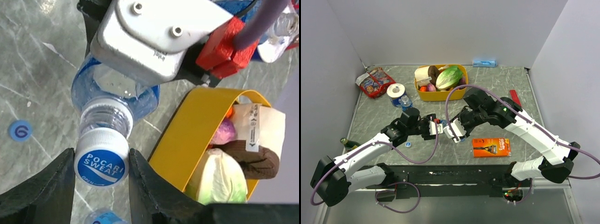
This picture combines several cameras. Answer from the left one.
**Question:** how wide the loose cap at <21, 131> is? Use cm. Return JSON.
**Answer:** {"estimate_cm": 3.4}

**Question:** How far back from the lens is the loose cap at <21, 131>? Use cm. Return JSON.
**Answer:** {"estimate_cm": 39.2}

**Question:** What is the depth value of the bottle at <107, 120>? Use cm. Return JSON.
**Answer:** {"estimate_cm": 15.2}

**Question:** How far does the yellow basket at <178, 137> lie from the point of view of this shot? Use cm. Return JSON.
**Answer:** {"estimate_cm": 50.1}

